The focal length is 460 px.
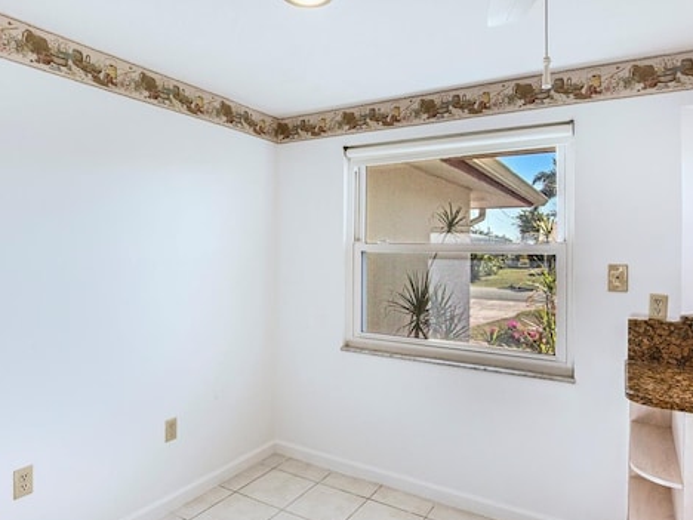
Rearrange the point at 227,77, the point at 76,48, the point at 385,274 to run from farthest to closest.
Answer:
the point at 385,274
the point at 227,77
the point at 76,48

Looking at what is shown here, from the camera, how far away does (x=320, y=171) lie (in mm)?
3022

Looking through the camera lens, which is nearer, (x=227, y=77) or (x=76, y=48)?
(x=76, y=48)

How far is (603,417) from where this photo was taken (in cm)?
215

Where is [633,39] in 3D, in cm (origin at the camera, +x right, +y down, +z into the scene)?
(118, -91, 190)

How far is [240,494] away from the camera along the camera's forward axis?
2655 millimetres

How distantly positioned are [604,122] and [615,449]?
1529mm

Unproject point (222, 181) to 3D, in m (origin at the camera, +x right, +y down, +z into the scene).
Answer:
(-0.74, -0.47, 2.79)

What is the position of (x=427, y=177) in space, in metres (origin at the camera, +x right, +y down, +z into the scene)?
(0.49, -0.50, 2.80)

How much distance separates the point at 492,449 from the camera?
2417 millimetres

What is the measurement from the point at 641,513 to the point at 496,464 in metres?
0.81

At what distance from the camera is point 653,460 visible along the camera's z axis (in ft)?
5.30

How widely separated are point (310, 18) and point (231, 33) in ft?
1.19

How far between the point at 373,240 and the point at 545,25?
158cm

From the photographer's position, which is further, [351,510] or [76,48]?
[351,510]

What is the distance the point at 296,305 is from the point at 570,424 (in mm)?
1758

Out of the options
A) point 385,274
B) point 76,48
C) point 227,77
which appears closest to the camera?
point 76,48

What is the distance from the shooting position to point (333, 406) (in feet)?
9.70

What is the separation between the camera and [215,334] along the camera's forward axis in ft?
9.05

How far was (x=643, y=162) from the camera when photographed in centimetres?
207

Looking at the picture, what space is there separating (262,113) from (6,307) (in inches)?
72.4

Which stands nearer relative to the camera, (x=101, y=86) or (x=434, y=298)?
(x=101, y=86)

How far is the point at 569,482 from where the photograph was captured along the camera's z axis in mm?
2227
